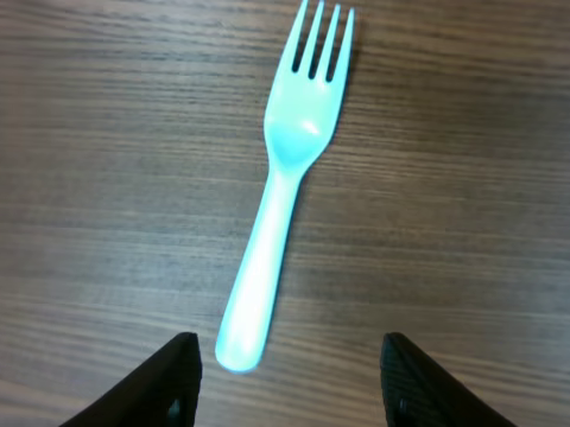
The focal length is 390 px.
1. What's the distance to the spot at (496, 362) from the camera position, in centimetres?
Roughly 17.5 centimetres from the viewpoint.
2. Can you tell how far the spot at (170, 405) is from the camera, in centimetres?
Its depth is about 7.5 centimetres.
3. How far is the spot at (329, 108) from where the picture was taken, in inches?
Estimated at 5.3 inches.
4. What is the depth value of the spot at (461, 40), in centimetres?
Somewhere near 12.9 centimetres.
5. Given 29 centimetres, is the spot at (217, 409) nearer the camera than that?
yes
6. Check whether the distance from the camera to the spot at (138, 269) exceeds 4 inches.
yes
